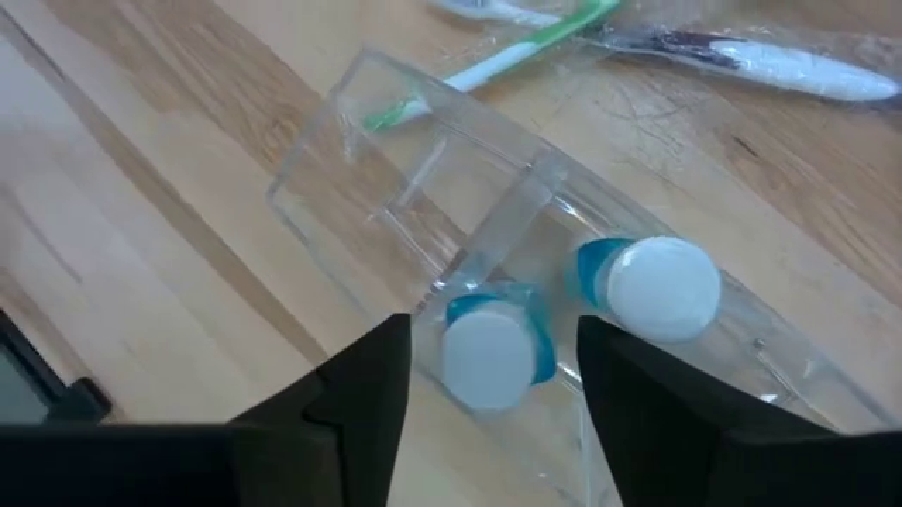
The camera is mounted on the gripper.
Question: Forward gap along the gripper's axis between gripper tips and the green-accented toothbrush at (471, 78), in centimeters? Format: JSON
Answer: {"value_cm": 11.4}

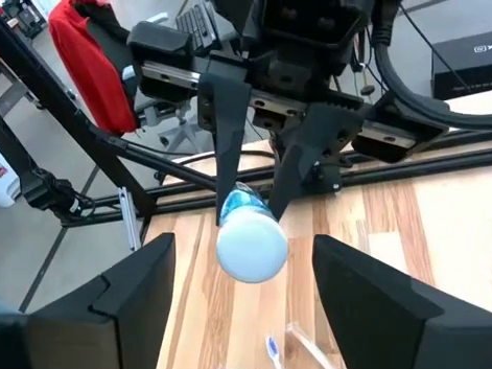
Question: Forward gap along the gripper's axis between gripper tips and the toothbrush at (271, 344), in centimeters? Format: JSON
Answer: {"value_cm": 28.7}

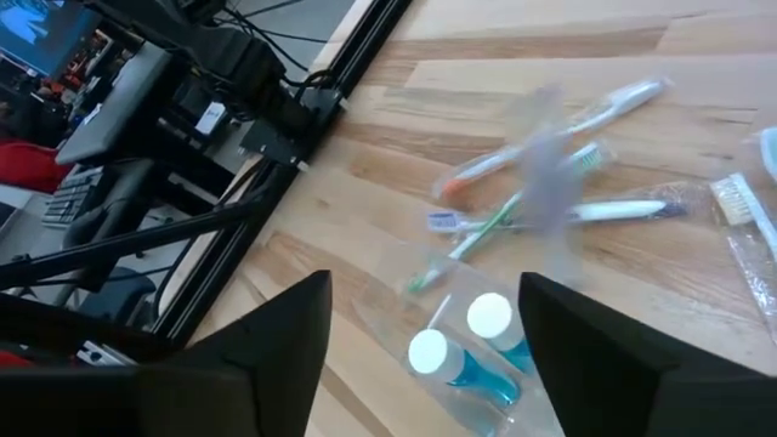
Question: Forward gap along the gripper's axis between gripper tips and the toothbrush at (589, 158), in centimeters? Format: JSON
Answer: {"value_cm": 20.1}

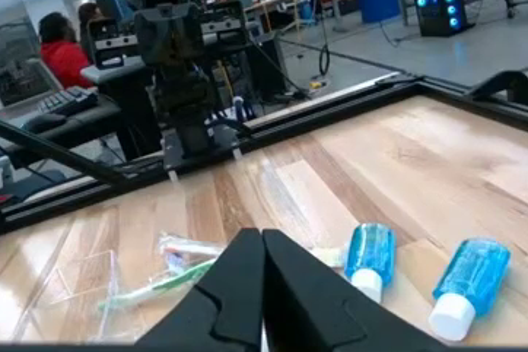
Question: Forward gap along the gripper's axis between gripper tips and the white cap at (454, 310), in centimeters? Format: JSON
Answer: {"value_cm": 15.4}

